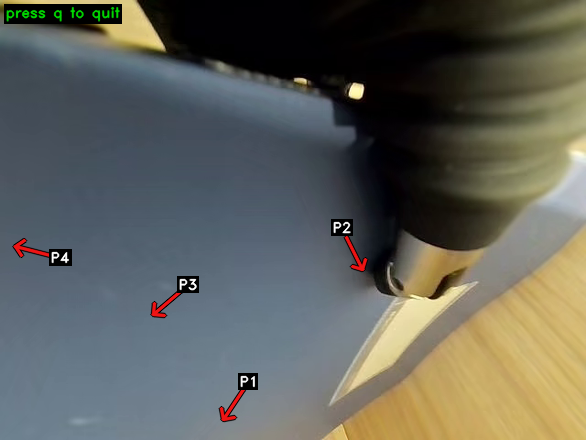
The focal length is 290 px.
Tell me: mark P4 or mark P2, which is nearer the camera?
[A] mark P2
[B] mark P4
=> B
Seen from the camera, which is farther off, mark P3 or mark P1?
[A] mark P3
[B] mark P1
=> B
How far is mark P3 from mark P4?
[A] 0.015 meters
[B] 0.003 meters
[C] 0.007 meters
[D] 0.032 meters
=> D
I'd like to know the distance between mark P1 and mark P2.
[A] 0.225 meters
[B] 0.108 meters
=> B
